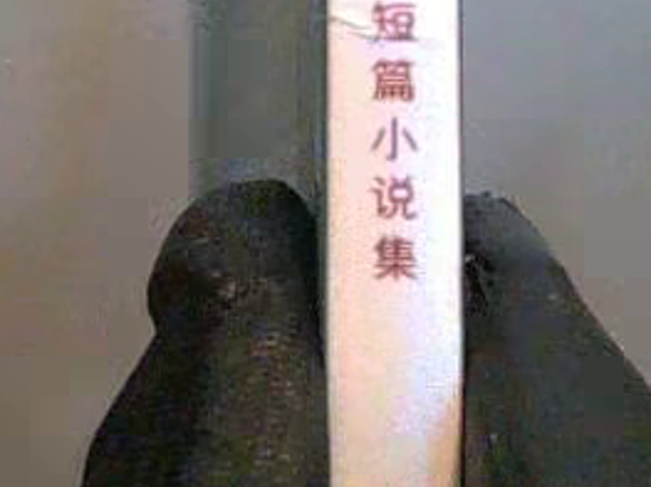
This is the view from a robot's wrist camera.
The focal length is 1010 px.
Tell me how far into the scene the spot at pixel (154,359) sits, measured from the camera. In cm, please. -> 7.2
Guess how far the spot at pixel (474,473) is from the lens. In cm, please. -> 6.6
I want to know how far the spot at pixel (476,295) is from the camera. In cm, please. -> 7.6
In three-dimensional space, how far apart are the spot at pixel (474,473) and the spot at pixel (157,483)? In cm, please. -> 2.0
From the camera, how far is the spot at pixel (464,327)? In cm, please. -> 7.4
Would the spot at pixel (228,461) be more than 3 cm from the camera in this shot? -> Yes
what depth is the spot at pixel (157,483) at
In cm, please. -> 6.3
